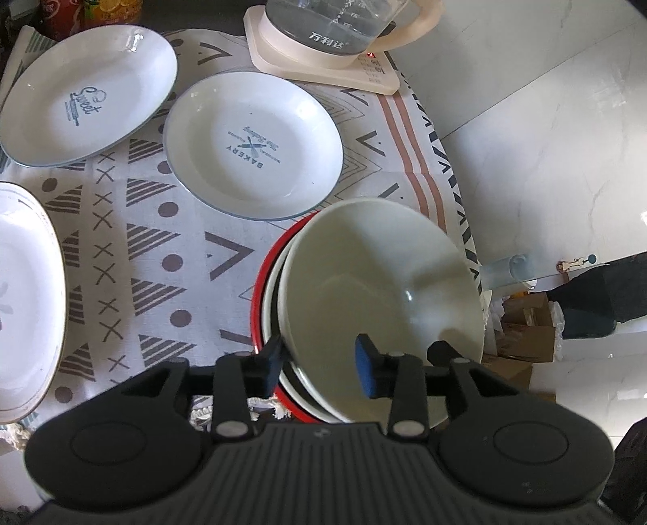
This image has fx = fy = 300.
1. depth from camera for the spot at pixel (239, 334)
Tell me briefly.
It's 23.7 centimetres away.
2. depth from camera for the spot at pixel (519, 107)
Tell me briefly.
It's 66.8 centimetres away.
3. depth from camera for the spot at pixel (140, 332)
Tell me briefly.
It's 20.0 centimetres away.
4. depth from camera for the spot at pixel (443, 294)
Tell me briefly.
It's 20.3 centimetres away.
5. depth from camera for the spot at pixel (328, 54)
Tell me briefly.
It's 28.3 centimetres away.
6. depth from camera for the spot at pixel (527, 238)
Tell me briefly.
It's 76.5 centimetres away.
